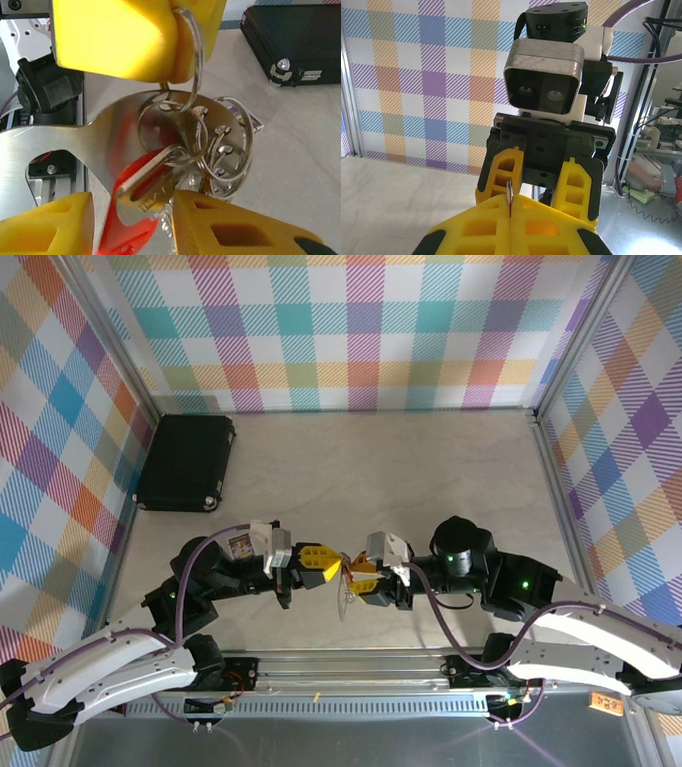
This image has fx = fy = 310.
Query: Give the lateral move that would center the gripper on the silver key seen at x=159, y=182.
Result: Right by 0.008m.
